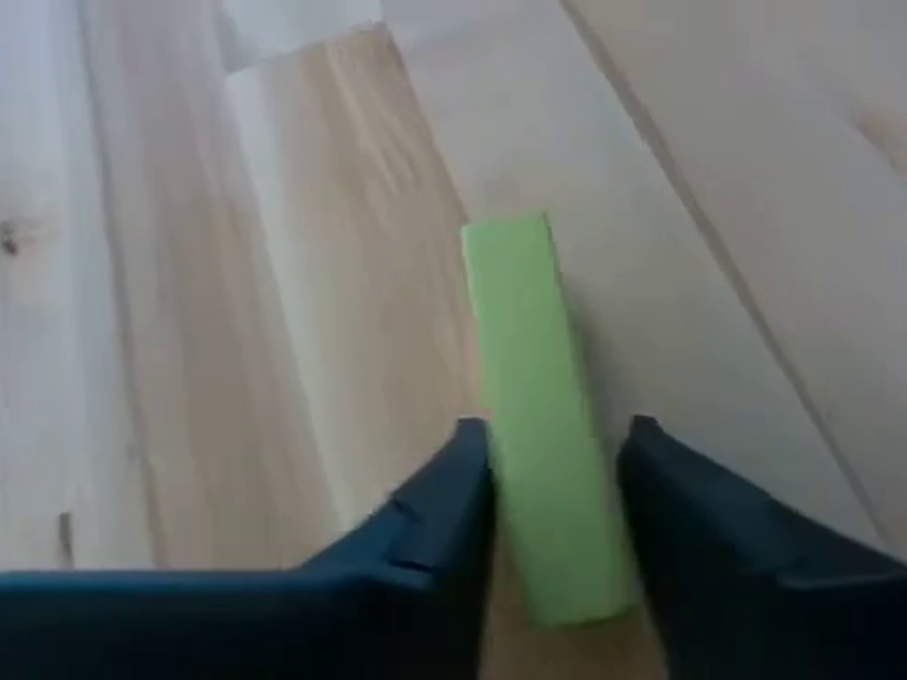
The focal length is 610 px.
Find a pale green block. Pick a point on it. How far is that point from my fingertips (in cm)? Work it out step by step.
Where the fingertips would meet: at (555, 453), depth: about 11.0 cm
Pale green block: at (562, 522), depth: about 8.3 cm
Forward = object depth - fingertip depth = 8.3 - 11.0 = -2.7 cm
Right of the fingertips: about -0.1 cm
Down from the fingertips: about 0.5 cm
Straight-line distance = sqrt(forward^2 + right^2 + down^2) = sqrt((-2.7)^2 + (-0.1)^2 + 0.5^2) = 2.7 cm
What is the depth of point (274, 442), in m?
0.118
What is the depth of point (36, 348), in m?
0.131
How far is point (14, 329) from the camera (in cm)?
13.3
